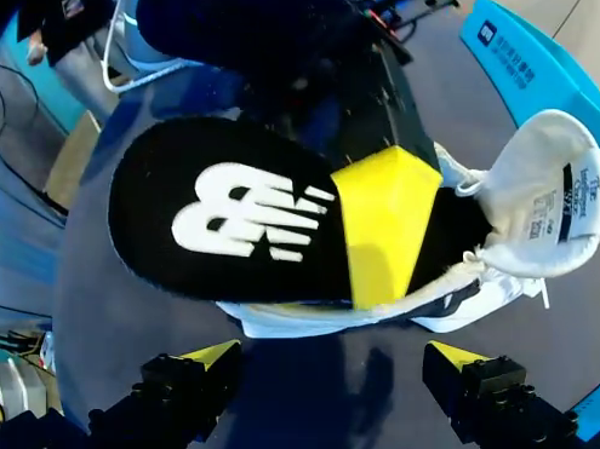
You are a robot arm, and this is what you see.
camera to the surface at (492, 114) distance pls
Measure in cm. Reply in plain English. In this image, the depth of the surface at (492, 114) is roughly 28.4 cm.
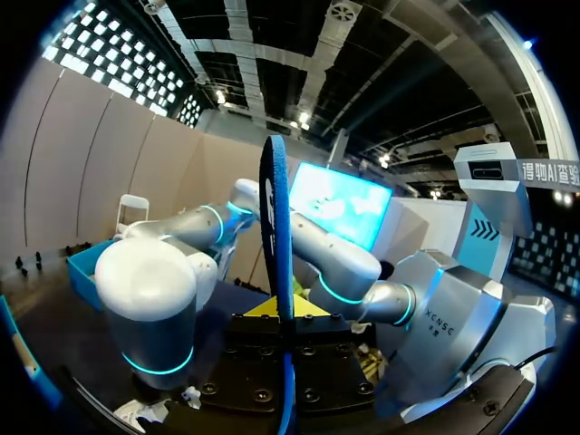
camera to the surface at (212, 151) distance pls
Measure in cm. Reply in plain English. In this image, the depth of the surface at (212, 151) is roughly 243.4 cm.
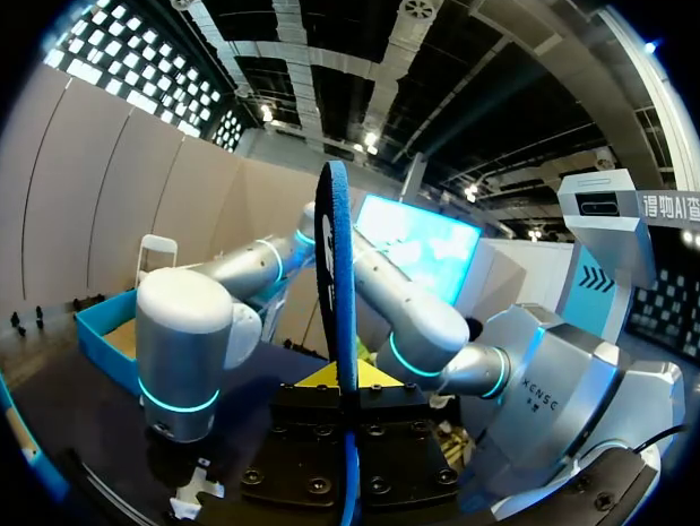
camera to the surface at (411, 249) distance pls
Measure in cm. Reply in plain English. In this image, the depth of the surface at (411, 249) is roughly 187.6 cm.
